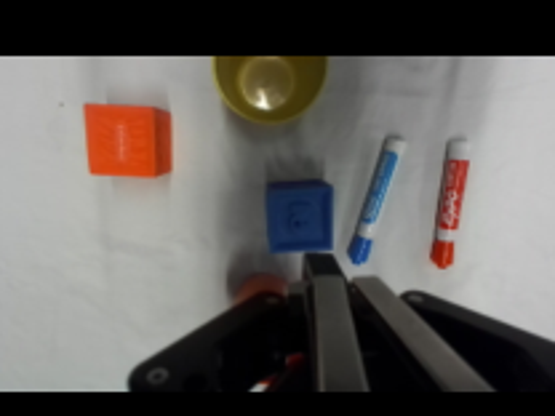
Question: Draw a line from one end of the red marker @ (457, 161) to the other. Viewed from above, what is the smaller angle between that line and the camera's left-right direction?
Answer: 88 deg

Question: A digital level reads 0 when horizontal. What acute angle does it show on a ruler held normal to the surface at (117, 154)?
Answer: 87 deg

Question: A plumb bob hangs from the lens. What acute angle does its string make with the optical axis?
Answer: 11 deg

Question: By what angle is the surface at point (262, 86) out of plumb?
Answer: 88 deg

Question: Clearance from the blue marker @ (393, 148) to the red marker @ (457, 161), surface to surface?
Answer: 4.4 centimeters

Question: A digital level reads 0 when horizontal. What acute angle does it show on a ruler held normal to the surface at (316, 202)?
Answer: 87 deg

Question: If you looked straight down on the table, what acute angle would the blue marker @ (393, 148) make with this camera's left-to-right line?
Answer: 76 deg

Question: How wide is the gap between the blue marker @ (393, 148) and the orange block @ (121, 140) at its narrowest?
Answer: 18.9 centimeters

